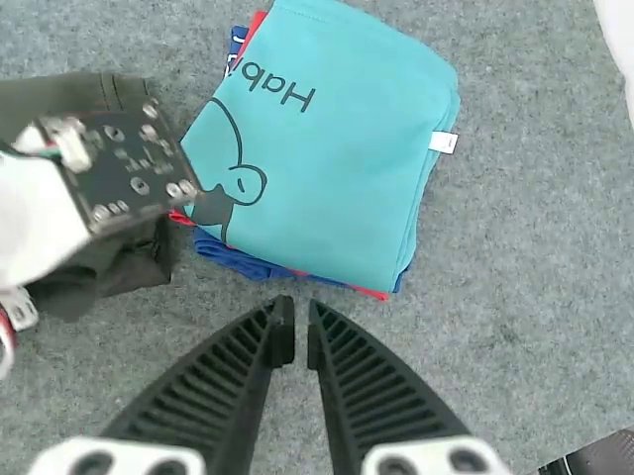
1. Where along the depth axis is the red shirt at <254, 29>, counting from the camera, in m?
I'd say 0.291 m.
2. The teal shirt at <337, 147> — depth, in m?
It's about 0.257 m away.
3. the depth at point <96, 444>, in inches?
Roughly 2.9 in from the viewpoint.
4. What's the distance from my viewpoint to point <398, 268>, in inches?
9.5 in.
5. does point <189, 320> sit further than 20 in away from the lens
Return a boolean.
False
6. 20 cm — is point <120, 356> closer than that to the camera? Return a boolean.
False
